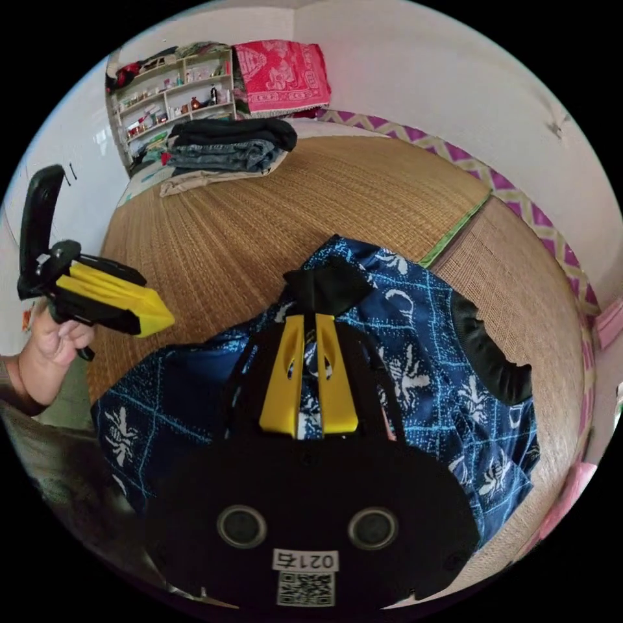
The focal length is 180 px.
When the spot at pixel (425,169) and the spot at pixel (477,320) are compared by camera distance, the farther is the spot at pixel (425,169).
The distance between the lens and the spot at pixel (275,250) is three hundred thirty-six millimetres.
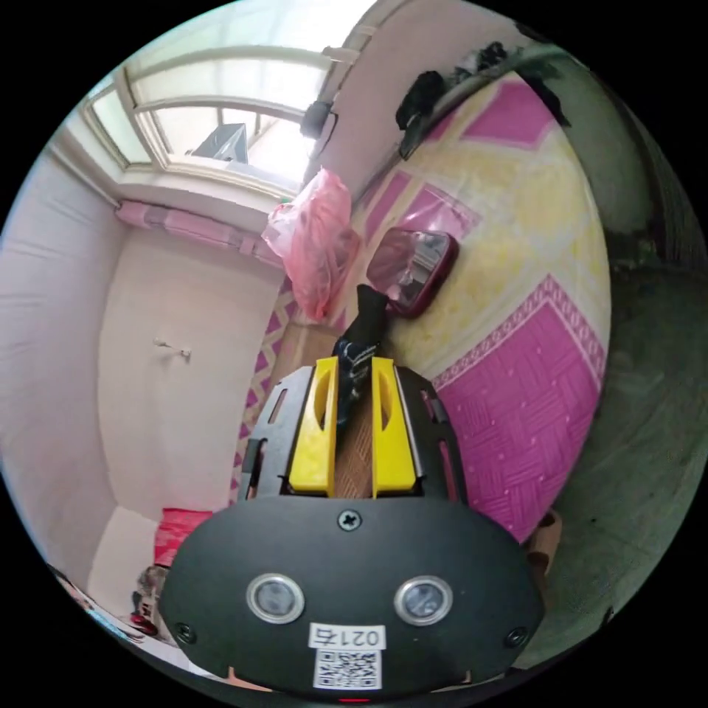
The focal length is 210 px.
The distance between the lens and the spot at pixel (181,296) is one thousand nine hundred thirty-eight millimetres.
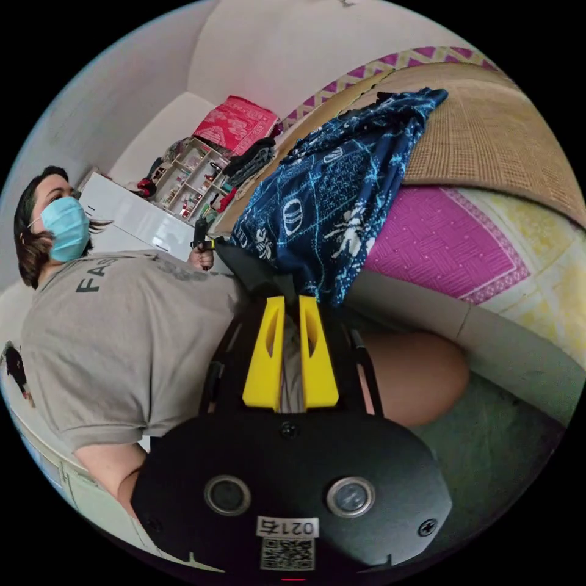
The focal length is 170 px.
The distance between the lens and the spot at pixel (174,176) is two thousand three hundred ninety-nine millimetres.
